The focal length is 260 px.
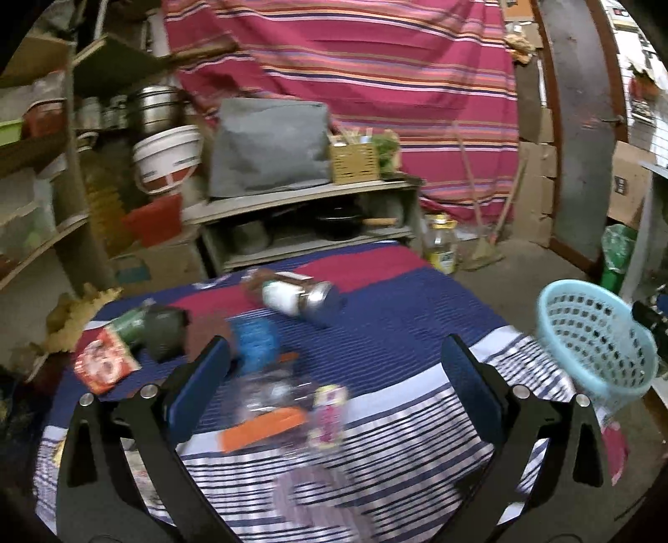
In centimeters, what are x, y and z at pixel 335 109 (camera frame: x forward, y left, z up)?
(100.0, -0.8, 69.7)

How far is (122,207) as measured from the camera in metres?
0.746

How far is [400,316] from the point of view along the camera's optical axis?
1.069 feet

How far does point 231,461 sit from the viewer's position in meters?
0.176

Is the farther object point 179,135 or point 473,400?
point 179,135

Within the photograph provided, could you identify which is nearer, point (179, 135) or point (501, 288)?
point (179, 135)

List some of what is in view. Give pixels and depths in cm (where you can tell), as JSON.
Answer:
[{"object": "orange wrapper", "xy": [261, 426], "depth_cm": 17.8}, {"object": "small pink packet", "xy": [328, 414], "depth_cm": 21.3}, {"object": "metal lid", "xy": [319, 298], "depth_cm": 31.0}, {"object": "red packet", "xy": [105, 366]}, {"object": "red striped hanging", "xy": [355, 63], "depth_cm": 90.3}, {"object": "striped cloth", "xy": [401, 334], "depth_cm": 29.9}]

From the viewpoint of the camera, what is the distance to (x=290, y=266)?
46.6 cm

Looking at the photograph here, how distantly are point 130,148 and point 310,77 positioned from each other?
82.6 centimetres

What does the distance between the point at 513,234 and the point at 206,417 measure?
6.386 feet

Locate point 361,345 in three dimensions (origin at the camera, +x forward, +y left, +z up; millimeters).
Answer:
(297, -33, -94)

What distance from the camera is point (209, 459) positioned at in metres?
0.175

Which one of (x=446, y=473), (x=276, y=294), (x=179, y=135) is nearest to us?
(x=446, y=473)

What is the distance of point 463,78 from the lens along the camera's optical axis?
1.005 m

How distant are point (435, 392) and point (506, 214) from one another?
1582 millimetres

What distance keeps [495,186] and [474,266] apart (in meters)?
0.551

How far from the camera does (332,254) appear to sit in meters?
0.483

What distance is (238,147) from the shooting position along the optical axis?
2.560 feet
